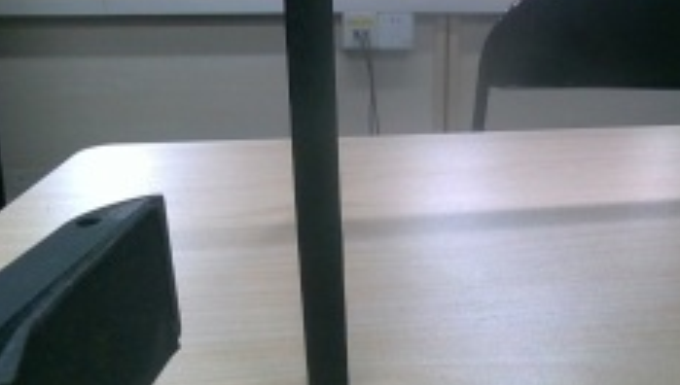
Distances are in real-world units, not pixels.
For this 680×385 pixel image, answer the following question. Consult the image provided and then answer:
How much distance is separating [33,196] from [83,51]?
3.812 ft

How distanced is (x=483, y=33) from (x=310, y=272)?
145.5 cm

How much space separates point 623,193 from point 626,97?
4.234 ft

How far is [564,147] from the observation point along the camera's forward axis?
0.494 meters

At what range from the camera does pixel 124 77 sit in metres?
1.501

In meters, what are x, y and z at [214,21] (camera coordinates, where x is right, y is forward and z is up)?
(-0.281, 1.473, 0.390)

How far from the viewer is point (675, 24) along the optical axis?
873mm

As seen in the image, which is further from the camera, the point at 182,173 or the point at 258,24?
the point at 258,24

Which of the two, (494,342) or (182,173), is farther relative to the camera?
(182,173)

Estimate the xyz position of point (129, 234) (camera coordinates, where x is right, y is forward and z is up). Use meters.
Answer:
(-0.024, 0.076, -0.005)

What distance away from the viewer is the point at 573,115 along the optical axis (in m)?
1.534

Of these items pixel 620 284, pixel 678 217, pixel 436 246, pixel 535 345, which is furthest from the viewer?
pixel 678 217

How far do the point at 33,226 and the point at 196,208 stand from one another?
0.287ft

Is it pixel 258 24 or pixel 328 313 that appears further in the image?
pixel 258 24

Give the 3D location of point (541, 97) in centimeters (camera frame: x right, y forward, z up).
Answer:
(49.9, 151.6, 23.5)

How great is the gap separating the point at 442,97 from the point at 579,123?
35.4 centimetres

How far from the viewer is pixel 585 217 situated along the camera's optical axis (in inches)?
13.90

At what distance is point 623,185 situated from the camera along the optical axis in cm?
40.4

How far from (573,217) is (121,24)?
1.326 meters

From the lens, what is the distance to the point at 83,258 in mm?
69

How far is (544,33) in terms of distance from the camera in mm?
904

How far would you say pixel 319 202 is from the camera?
17.9 centimetres

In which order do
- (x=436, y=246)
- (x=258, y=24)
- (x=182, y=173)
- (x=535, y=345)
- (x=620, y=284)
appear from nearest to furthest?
(x=535, y=345)
(x=620, y=284)
(x=436, y=246)
(x=182, y=173)
(x=258, y=24)
